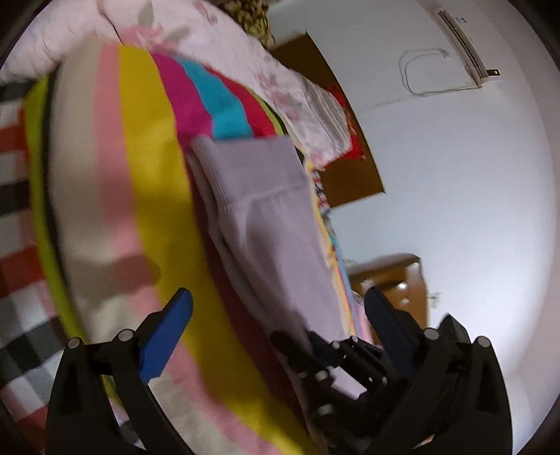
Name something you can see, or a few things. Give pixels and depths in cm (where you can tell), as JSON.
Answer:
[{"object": "bright striped blanket", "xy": [147, 182], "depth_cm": 11.1}, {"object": "air conditioner", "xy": [462, 46]}, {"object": "brown wooden headboard", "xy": [355, 180], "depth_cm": 151.0}, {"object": "wooden side table", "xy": [392, 277], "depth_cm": 155.2}, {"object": "pink floral quilt", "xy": [217, 39]}]

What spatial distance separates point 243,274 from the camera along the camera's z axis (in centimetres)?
14.2

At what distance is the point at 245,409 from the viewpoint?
0.384 feet

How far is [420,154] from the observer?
131.6cm

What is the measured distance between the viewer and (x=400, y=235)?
154.0 centimetres

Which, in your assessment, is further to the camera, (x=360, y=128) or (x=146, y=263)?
(x=360, y=128)

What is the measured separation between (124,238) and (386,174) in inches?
66.14

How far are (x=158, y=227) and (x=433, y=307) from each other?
2.262m

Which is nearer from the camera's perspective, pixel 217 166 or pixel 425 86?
pixel 217 166

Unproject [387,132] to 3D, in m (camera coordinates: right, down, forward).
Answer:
(0.813, -0.734, 1.354)

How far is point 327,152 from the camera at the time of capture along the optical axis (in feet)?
3.537

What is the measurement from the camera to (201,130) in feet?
0.511

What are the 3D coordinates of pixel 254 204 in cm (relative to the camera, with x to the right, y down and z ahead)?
(-1.9, -2.0, 16.4)

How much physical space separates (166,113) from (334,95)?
1.523 meters

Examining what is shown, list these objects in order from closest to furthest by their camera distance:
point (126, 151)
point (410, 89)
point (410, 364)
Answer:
point (410, 364) → point (126, 151) → point (410, 89)

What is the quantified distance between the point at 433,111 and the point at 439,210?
0.801m

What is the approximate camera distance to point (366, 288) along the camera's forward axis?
5.259 ft

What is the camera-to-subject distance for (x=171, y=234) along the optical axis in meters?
0.122
